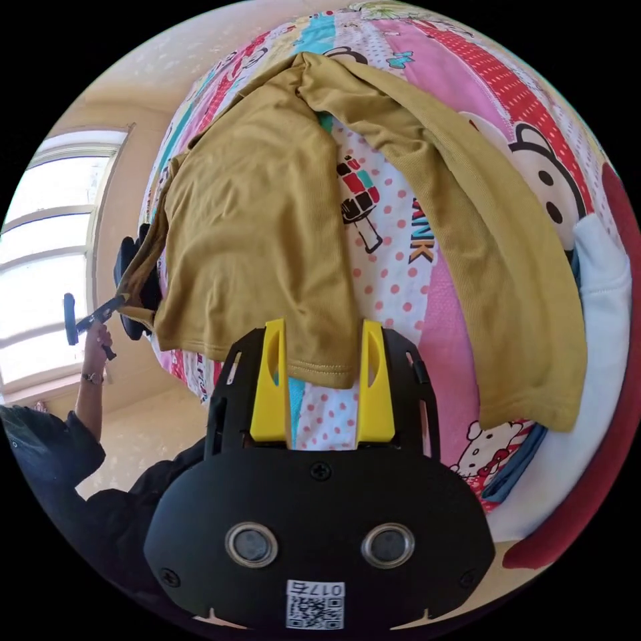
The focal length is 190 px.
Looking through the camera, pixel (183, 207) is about 28.2 cm away.
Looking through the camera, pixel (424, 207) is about 11.0 cm away.
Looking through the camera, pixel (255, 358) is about 8.8 cm away.
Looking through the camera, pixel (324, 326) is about 15.5 cm away.
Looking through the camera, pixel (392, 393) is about 7.3 cm away.
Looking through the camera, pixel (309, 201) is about 14.9 cm away.
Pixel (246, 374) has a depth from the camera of 8.1 cm.
